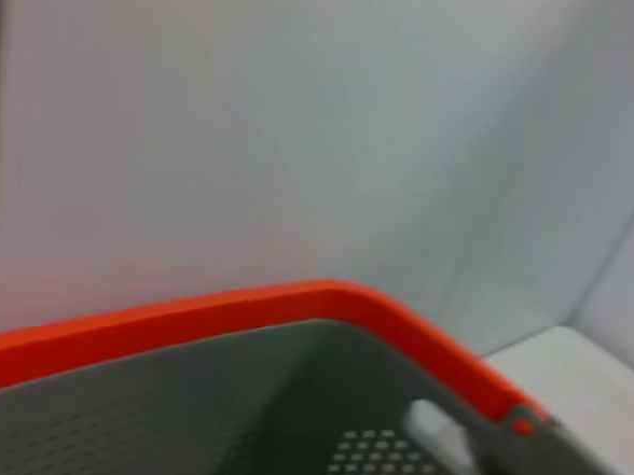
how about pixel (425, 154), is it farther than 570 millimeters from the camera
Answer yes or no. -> no
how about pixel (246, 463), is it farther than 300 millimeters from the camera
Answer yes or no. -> yes
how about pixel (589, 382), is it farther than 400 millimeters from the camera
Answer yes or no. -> yes
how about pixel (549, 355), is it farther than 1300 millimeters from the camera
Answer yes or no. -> no
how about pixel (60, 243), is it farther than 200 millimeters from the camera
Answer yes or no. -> yes
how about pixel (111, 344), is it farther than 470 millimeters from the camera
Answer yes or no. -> no
